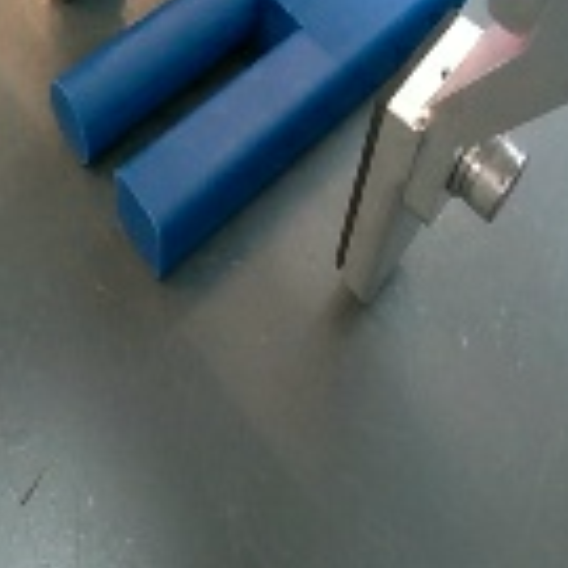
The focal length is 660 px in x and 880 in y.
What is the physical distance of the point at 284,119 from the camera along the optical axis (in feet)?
0.444

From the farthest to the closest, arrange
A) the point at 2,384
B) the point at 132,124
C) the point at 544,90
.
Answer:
the point at 132,124 > the point at 2,384 > the point at 544,90

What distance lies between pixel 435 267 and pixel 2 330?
90mm

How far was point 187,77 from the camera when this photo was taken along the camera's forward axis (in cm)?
14.5

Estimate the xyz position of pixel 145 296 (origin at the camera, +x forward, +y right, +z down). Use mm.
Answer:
(130, -28, 2)

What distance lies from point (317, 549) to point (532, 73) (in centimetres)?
6.7

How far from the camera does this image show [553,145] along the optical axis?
164 mm

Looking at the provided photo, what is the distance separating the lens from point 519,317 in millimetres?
144

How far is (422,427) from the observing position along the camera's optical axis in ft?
0.429

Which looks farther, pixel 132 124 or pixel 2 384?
pixel 132 124

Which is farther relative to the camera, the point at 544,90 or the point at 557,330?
the point at 557,330

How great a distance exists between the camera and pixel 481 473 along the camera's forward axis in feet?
0.424

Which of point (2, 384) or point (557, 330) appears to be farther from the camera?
point (557, 330)

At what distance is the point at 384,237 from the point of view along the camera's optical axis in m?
0.132

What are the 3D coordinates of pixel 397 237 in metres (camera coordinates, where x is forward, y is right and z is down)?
(0.134, 0.022, -0.007)

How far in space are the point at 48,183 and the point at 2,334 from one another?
0.092 ft

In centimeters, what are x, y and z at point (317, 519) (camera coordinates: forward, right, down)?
(12.0, 0.5, 3.1)

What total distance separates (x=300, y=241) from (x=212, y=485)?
4.4cm

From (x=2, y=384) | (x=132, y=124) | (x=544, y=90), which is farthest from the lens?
(x=132, y=124)

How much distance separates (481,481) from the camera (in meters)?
0.129

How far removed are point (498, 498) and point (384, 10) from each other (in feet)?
0.263

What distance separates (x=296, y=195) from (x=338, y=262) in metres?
0.018

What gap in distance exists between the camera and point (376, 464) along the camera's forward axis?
0.413ft
